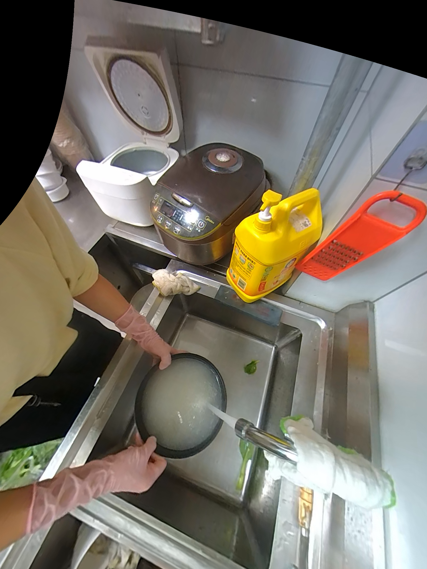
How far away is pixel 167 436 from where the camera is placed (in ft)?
1.38

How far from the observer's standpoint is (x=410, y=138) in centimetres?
25.2

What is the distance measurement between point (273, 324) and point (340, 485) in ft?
1.26

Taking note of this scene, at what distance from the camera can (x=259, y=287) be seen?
0.50m

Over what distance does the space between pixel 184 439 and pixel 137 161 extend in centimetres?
92.0

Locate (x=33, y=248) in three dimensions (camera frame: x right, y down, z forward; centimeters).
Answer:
(-21.4, -4.3, 22.6)

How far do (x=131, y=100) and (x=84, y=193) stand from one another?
0.48 metres

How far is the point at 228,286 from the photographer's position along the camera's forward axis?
24.63 inches

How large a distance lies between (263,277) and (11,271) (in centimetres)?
42.4

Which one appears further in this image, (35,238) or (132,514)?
(132,514)

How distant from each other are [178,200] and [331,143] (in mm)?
352

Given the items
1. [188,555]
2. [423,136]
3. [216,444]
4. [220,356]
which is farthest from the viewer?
[220,356]

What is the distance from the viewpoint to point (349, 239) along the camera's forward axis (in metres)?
0.37

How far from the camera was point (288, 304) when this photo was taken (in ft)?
2.00

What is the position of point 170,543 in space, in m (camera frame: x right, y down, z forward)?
(-0.082, 0.488, 0.358)

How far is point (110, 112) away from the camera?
83.8 cm

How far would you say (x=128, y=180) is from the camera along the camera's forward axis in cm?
57.0

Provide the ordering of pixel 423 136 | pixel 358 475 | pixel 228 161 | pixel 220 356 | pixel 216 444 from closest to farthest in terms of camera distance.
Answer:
pixel 358 475
pixel 423 136
pixel 228 161
pixel 216 444
pixel 220 356

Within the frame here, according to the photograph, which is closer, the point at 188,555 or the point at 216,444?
the point at 188,555

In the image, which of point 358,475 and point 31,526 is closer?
point 358,475

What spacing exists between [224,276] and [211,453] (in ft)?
1.89

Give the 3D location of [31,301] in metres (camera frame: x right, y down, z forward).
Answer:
(-0.235, 0.022, 0.246)

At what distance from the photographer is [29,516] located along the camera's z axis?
0.26m
